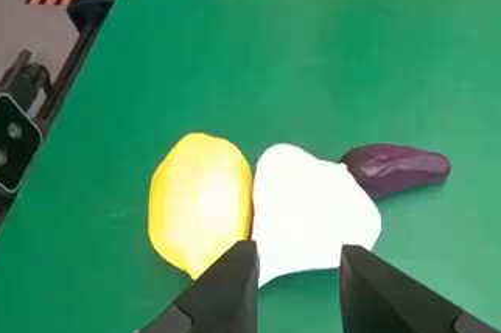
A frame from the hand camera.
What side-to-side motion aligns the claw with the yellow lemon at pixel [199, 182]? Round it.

Left by 3 cm

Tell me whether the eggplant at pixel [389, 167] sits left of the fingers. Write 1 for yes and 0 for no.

0

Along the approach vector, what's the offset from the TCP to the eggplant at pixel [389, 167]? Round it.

13 cm

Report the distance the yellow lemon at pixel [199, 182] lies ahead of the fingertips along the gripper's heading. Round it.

11 cm

